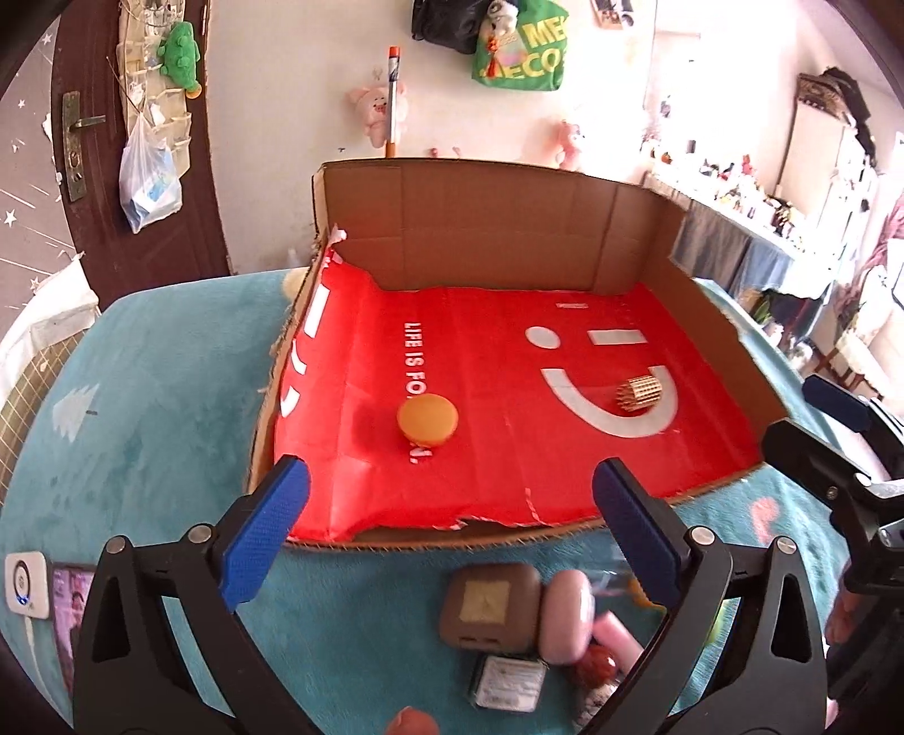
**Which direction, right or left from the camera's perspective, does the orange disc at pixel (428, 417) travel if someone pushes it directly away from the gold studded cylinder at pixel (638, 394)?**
left

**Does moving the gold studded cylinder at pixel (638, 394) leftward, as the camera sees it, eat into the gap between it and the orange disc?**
yes

